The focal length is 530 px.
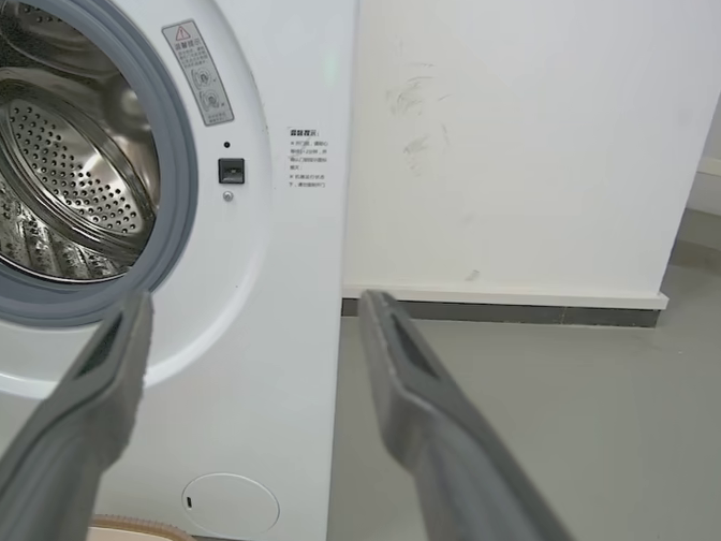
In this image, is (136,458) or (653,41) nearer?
(136,458)

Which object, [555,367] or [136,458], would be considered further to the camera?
[555,367]

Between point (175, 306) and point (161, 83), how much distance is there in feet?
0.693

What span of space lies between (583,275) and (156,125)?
986 millimetres

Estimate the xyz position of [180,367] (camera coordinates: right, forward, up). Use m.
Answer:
(-0.181, 0.514, -0.099)

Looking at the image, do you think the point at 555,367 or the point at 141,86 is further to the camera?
the point at 555,367

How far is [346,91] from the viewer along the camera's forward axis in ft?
1.342

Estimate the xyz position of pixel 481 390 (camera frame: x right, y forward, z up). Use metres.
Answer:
(0.207, 1.003, -0.213)

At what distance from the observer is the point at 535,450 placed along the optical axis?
88.3 cm

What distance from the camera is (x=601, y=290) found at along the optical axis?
3.950ft

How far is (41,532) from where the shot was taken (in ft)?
0.193

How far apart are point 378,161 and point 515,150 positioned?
0.250 metres

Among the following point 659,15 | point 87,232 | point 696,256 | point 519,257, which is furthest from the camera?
point 696,256

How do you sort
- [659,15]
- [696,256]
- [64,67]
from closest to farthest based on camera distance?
[64,67] < [659,15] < [696,256]

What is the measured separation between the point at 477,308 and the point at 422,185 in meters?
0.301

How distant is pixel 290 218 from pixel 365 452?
0.507 metres

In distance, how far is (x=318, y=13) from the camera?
383mm

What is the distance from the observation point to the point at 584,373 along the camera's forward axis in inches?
42.42

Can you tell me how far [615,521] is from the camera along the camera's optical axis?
0.776 meters

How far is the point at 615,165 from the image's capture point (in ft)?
3.580

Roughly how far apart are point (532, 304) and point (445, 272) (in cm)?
19.2

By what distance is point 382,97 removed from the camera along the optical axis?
1.001m

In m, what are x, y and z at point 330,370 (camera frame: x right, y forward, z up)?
(-0.030, 0.521, -0.098)
